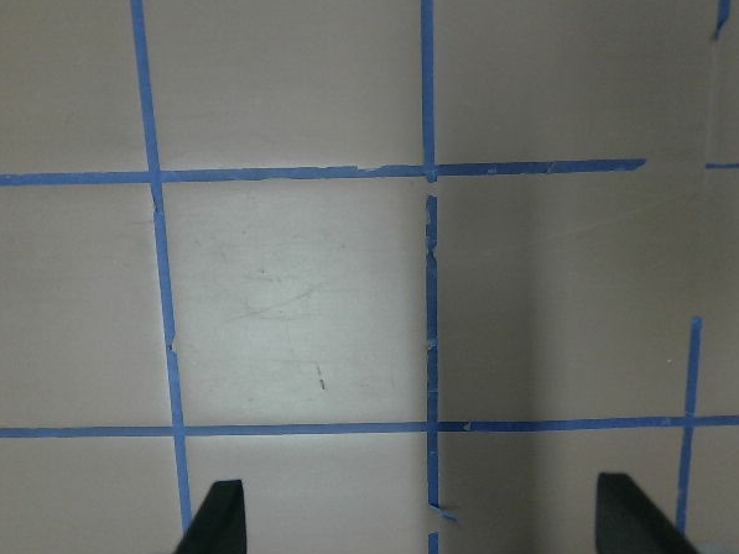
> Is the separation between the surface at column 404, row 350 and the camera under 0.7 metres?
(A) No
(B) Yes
B
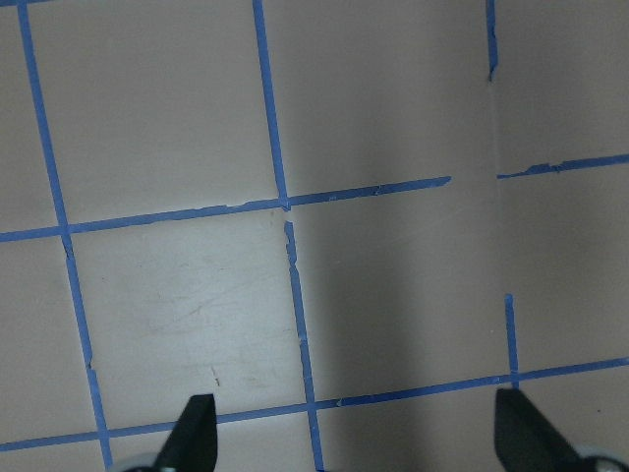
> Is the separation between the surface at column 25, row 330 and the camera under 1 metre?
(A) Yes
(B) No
A
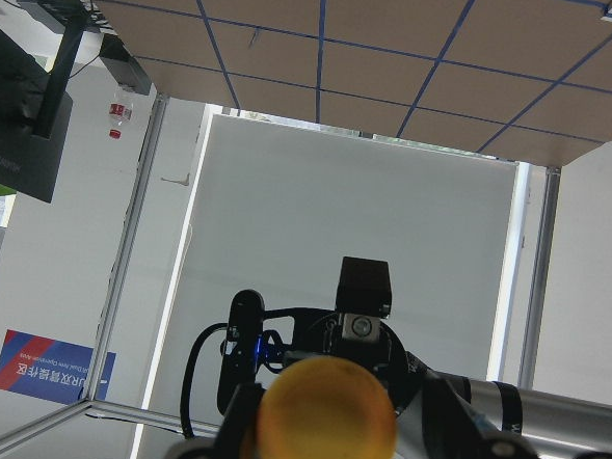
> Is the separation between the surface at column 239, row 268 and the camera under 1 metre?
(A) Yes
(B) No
B
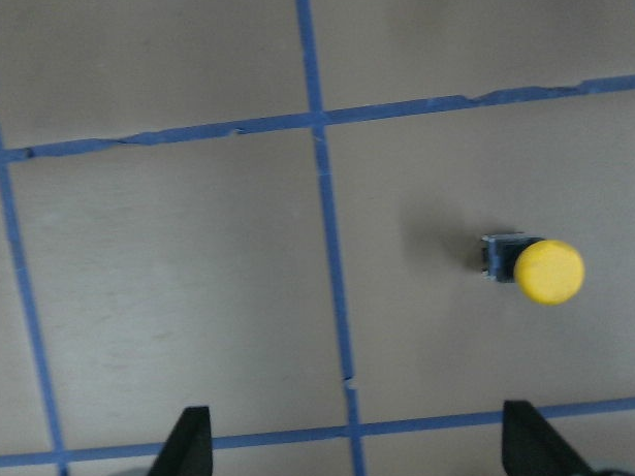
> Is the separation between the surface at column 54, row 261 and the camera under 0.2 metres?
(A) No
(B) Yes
A
